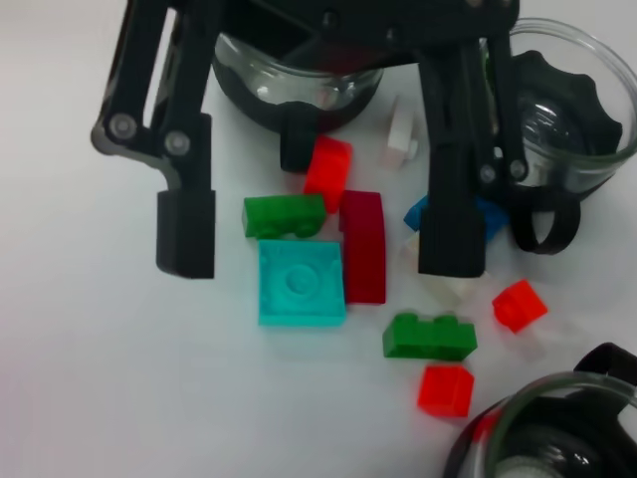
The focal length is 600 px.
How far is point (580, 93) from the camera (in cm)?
26.5
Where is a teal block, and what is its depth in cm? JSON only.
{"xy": [301, 282], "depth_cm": 22.6}
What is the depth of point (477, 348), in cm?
23.6
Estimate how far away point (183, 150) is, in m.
0.134
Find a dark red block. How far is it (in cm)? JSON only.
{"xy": [364, 247], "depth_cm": 23.7}
